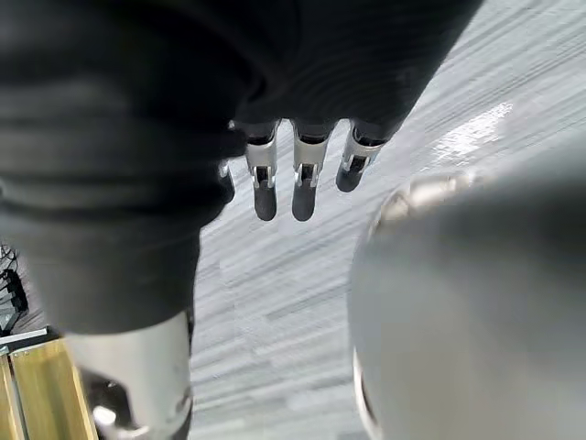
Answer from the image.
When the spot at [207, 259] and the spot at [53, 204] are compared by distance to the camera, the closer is the spot at [53, 204].
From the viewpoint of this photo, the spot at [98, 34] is 34 mm away.
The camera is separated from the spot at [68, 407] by 881 mm.
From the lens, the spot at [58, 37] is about 33 mm away.
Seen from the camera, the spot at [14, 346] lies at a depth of 799 mm.
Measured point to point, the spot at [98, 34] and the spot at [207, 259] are 788 mm apart.
